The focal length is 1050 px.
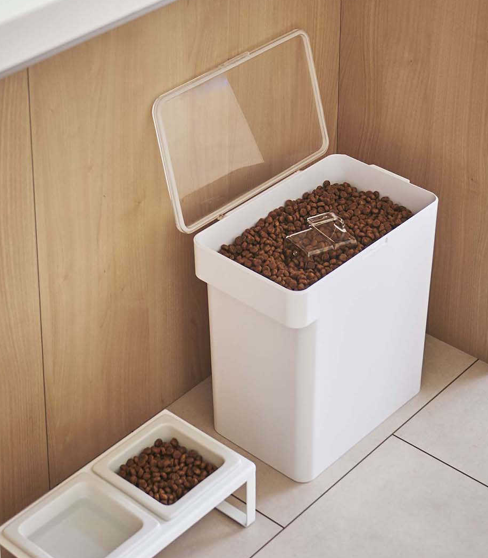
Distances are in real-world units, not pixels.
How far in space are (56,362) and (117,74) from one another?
469mm

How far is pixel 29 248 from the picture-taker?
1548mm

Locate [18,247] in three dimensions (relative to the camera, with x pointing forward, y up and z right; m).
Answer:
(1.53, 0.05, -0.33)

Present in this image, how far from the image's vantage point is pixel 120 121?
161cm

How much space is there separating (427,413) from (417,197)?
1.36 ft

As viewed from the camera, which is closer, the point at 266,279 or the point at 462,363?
the point at 266,279

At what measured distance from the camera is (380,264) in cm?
173

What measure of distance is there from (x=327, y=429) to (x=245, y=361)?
188 mm

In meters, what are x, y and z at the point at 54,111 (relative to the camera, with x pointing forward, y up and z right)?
(1.49, 0.24, -0.27)

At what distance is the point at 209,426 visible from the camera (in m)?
1.95

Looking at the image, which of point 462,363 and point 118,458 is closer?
point 118,458

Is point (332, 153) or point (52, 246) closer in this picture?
point (52, 246)

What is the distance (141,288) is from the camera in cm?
179

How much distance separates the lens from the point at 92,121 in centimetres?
156

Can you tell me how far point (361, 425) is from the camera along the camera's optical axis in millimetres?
1894

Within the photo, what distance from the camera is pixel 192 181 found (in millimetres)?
1763

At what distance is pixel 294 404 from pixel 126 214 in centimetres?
42

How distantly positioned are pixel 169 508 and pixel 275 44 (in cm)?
80

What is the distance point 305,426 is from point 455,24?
2.40ft

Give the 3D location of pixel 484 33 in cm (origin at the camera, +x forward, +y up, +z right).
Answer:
(178, 41, 41)

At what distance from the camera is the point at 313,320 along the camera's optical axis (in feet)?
5.37
